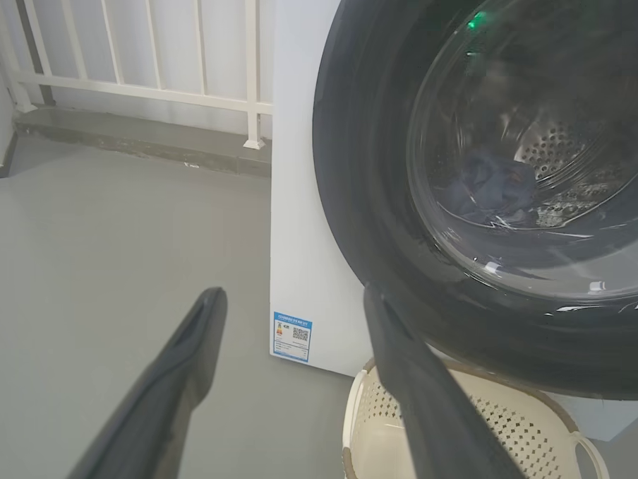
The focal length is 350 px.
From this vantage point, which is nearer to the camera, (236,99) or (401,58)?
(401,58)

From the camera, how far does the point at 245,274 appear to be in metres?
0.79

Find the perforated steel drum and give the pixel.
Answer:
(566, 149)

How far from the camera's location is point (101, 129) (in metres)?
1.18

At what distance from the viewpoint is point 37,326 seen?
2.041 ft

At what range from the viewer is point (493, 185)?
1.577 feet

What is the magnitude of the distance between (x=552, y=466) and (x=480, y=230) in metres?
0.31

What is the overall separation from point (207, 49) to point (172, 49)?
0.392 ft

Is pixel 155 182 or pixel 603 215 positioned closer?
pixel 603 215

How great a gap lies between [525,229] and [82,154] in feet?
4.53

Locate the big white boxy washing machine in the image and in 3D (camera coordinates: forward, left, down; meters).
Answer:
(305, 197), at (0.419, 0.016, -0.051)

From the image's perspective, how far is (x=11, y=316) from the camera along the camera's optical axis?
631 mm

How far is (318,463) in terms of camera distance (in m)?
0.49

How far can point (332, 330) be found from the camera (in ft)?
1.75

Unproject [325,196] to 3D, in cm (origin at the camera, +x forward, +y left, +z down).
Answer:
(37.7, -0.8, -4.8)

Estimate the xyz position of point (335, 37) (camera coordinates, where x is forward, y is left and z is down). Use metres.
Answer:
(0.293, -0.015, -0.176)

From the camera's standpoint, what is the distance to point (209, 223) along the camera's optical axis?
0.93 metres

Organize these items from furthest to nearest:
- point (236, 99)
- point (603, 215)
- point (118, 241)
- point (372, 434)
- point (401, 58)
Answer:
point (236, 99), point (118, 241), point (372, 434), point (603, 215), point (401, 58)

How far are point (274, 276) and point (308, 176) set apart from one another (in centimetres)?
17.3
